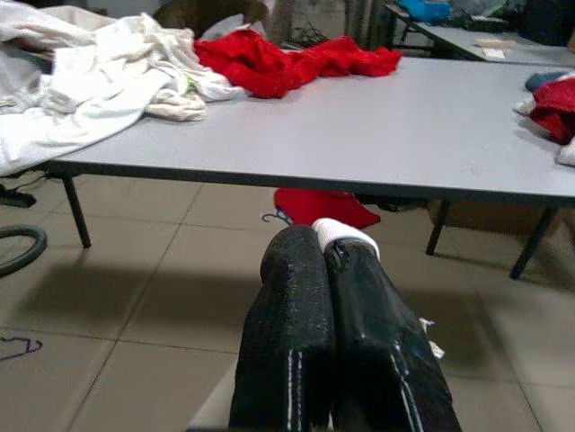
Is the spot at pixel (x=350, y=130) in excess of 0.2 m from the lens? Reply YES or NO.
YES
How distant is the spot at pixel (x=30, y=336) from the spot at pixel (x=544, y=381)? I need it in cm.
140.0 cm
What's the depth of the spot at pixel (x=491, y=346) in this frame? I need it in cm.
104.0 cm
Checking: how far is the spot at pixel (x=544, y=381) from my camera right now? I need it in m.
0.967 m
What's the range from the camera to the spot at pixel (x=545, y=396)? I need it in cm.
93.3 cm
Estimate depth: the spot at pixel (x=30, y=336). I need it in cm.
101.1 cm
